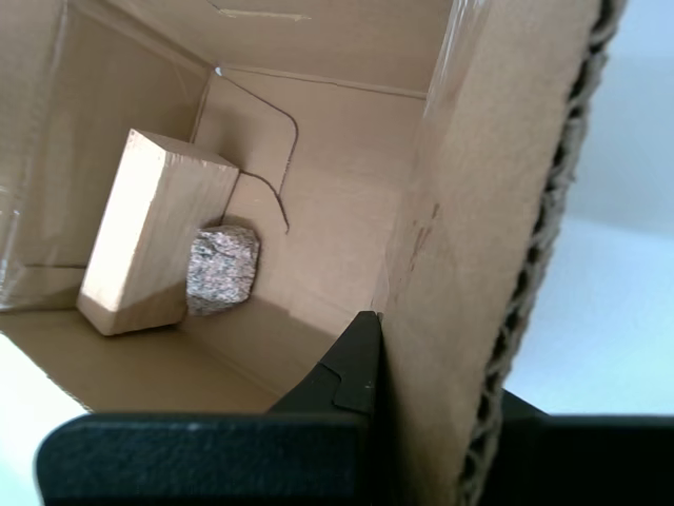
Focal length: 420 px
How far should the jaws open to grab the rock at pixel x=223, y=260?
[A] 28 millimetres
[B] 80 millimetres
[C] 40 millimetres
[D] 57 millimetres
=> C
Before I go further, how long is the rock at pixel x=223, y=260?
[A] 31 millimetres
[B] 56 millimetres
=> B
